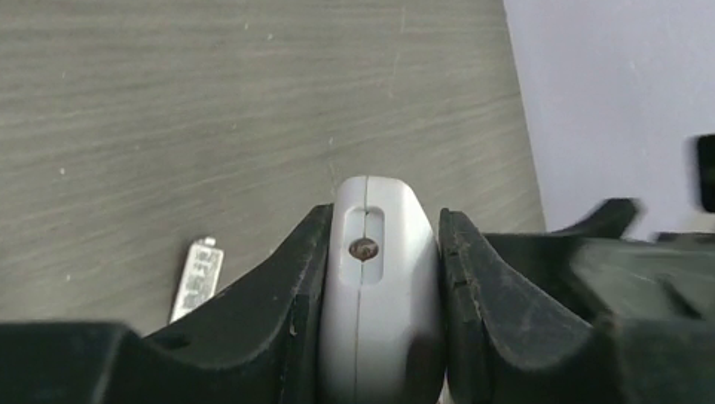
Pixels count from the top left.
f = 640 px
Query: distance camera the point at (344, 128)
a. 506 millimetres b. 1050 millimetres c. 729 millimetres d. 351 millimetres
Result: a
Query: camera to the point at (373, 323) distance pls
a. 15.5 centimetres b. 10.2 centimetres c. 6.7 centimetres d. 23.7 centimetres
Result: b
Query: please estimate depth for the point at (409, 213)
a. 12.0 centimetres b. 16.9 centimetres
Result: a
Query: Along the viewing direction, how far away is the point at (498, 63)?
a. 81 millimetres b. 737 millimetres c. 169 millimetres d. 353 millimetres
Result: b
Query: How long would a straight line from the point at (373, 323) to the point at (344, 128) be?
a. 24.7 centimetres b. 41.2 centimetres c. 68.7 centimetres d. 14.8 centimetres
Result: b
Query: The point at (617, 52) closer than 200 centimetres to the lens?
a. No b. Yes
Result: b
